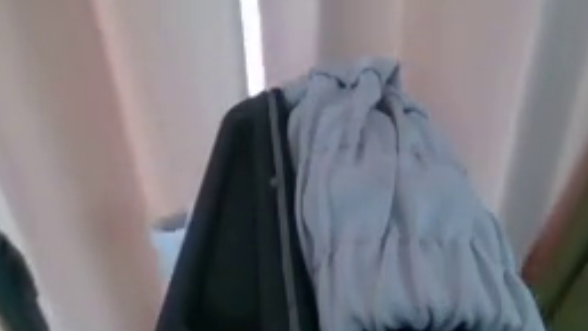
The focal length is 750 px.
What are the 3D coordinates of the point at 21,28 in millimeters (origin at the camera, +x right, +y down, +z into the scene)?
(-193, -96, 507)

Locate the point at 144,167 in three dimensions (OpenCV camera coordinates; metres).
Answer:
(-0.136, 0.002, 0.659)

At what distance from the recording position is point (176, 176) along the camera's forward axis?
25.48 inches

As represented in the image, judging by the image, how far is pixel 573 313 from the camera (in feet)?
2.316

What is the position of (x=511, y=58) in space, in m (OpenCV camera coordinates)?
(0.149, -0.075, 0.526)

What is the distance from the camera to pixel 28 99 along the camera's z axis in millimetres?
547

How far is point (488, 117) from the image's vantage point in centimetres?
57.5

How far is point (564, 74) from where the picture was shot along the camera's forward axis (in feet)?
1.888

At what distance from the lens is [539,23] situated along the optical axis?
0.501m

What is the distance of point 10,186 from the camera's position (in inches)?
23.16

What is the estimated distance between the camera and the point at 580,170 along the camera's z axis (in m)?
0.677

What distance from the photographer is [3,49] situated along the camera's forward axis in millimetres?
508
